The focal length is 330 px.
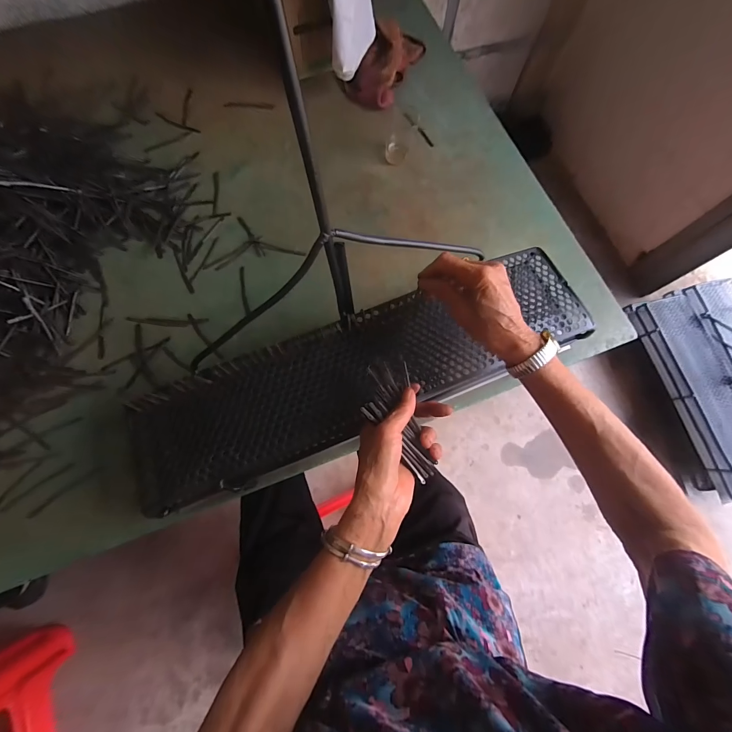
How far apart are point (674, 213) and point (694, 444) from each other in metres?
0.781

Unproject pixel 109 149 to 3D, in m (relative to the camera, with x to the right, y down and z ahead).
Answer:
(-0.447, -0.377, 0.583)

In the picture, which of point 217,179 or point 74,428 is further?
point 217,179

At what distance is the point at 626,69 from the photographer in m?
1.213

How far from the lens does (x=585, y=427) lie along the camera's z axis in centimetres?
33.2

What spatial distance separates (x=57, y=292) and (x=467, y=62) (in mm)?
1473

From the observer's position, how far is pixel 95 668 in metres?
0.918

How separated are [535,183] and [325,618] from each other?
2.479 feet

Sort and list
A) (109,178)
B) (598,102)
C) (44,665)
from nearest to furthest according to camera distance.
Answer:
(109,178) < (44,665) < (598,102)

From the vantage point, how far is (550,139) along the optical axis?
5.086 ft

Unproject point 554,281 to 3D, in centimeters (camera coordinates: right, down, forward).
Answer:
(26.8, -12.0, 47.7)

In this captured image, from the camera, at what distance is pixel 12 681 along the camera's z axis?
0.796 m

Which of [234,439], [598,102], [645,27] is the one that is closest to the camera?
[234,439]

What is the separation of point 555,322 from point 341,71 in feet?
1.935

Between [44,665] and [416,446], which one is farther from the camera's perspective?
[44,665]

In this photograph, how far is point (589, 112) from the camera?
137.4 centimetres

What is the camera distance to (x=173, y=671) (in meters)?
0.905

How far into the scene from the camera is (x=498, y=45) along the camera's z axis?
3.872ft

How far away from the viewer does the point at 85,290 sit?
54.4cm

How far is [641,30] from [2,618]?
102.10 inches

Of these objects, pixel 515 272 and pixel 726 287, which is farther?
pixel 726 287

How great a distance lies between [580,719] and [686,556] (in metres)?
0.148

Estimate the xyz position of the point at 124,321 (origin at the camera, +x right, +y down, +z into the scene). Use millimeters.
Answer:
(-384, -71, 533)
